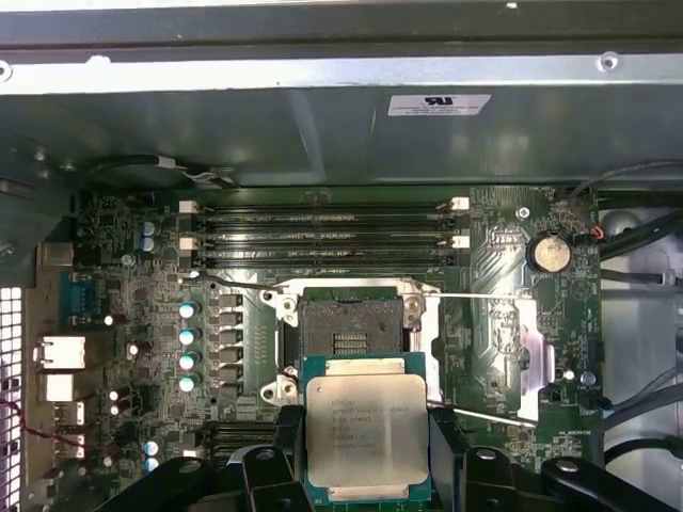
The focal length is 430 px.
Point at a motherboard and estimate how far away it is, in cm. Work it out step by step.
Location: (477, 277)
Edge pixels: (111, 343), (600, 333)
Size in the image = sqrt((600 - 111)^2 + (343 - 333)^2) = 489 px
Physical size: about 28.1 cm
Depth = focal length * physical size / size in the image = 430 * 28.1 / 489 = 24.7 cm
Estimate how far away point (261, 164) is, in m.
0.209
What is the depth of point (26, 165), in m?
0.173
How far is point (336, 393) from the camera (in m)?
0.153
